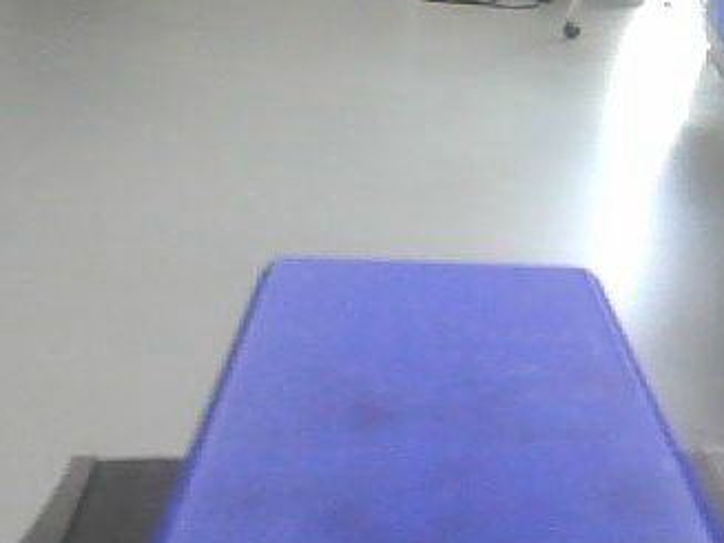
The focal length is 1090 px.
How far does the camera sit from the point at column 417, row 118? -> Approx. 2828 mm.
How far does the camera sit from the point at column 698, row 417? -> Approx. 1791 mm.
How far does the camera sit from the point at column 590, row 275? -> Approx. 116 mm.
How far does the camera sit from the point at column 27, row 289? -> Approx. 1973 mm.
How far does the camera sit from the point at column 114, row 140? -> Approx. 2554 mm.
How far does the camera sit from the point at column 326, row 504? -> Approx. 81 mm.
